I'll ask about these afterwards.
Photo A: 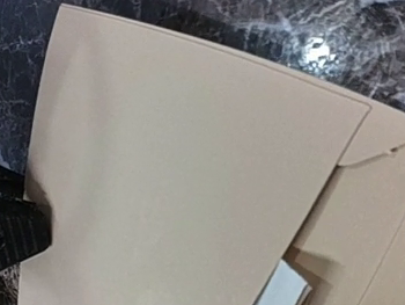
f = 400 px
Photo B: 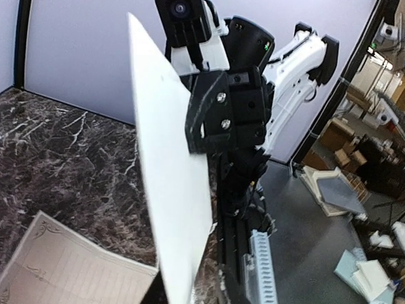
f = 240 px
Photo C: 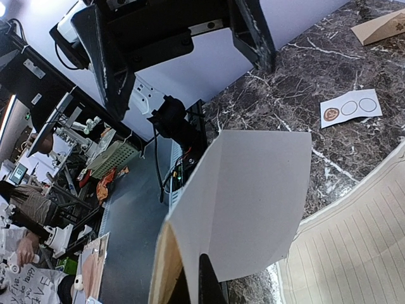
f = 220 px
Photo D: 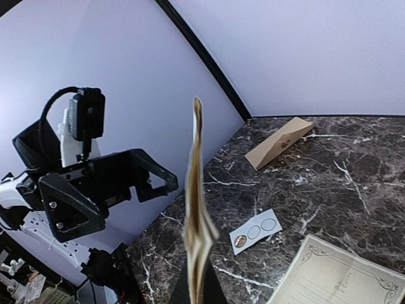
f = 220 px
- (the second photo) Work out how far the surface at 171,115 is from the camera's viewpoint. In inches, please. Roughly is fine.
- From where the picture was taken, the surface at 171,115 is about 4in away.
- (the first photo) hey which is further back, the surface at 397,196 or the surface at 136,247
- From the camera's viewpoint, the farther of the surface at 397,196 and the surface at 136,247 is the surface at 136,247.
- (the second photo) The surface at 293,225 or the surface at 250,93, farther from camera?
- Comparing the surface at 293,225 with the surface at 250,93, the object at greater depth is the surface at 293,225.
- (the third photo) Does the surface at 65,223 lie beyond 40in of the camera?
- yes
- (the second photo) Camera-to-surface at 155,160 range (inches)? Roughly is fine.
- The image puts the surface at 155,160 at a depth of 3in.
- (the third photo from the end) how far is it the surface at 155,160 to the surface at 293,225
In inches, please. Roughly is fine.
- distance from the surface at 155,160 to the surface at 293,225 is roughly 24in
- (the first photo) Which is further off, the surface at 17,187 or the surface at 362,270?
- Between the surface at 17,187 and the surface at 362,270, the object deeper in the scene is the surface at 17,187.
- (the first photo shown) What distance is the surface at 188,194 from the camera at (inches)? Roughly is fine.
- The surface at 188,194 lies at roughly 4in from the camera.
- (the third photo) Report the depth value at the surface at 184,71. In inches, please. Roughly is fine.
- In camera coordinates, the surface at 184,71 has a depth of 27in.
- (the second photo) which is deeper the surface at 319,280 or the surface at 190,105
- Of the two, the surface at 319,280 and the surface at 190,105, the farther is the surface at 319,280.
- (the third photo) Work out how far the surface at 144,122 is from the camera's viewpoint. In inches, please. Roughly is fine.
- The distance between the lens and the surface at 144,122 is 31in.
